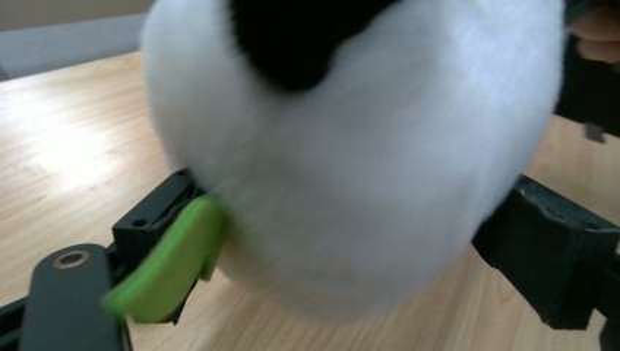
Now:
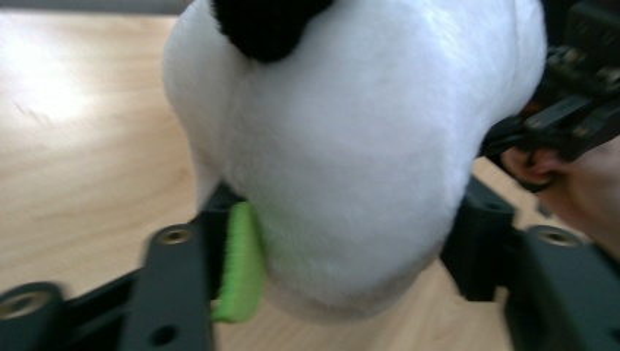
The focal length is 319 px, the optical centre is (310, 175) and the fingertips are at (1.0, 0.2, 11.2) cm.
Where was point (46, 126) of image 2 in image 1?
[41, 176]
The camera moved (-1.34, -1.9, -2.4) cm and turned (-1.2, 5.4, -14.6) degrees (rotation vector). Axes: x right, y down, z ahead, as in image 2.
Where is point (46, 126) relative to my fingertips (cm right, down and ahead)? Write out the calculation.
In image 1: (41, 176)
Lens distortion: small
Without the rotation = (41, 176) rotated by (1.2, -5.4, 14.6) degrees = (-5, 91)
Shift in x = -5 - 46 = -51 px
Pixels from centre = -5 - 310 = -315 px
Depth = (focal length * move right - pixels from centre * move ahead) / shift = (319 * (-1.34) - (-315) * (-2.4)) / (-51) = (-427.46 - 756) / (-51) = -1183.46 / (-51) = 23.2 cm
Right of the camera ≈ -19.5 cm
Down from the camera ≈ -3.6 cm
From the fingertips = (right, down, depth) - fingertips = (-19.5, -3.6, 23.2) - (1.0, 0.2, 11.2) = (-20.5, -3.8, 12.0) cm
Would closing now pinch that exact spot? no
